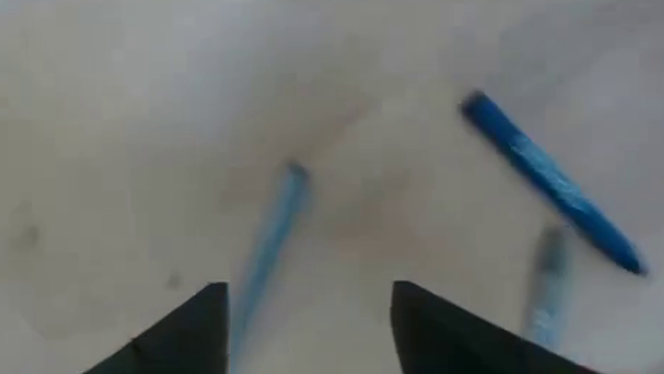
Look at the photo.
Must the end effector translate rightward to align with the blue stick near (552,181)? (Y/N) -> Y
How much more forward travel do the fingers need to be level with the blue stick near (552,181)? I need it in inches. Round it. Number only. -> 2
